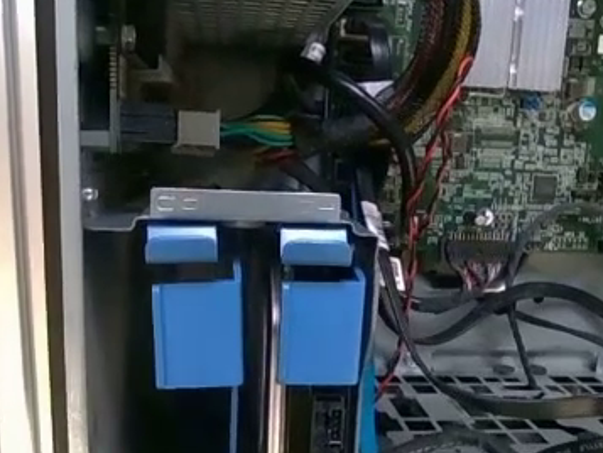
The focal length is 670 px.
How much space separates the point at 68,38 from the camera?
13.7cm

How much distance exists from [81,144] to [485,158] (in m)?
0.204

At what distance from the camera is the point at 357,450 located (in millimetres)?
175

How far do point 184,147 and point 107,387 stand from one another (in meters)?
0.076

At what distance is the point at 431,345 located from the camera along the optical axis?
1.049 feet

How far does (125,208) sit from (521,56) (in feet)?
0.654

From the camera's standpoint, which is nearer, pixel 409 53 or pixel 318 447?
pixel 318 447

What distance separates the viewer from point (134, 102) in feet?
0.565

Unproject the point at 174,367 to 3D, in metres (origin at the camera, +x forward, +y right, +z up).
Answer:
(0.158, -0.030, -0.034)

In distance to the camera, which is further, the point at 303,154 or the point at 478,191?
the point at 478,191

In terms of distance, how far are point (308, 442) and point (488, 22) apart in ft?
0.666

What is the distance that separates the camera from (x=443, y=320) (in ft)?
1.049

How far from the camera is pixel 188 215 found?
155 millimetres

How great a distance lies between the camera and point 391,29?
290 millimetres

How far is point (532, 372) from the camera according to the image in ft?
1.058

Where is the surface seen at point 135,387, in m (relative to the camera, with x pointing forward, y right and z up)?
(0.235, -0.060, -0.058)

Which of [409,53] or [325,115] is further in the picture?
[409,53]

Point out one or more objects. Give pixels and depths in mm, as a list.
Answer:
- dark connector [325, 426]: 169 mm
- disk [321, 325]: 160 mm
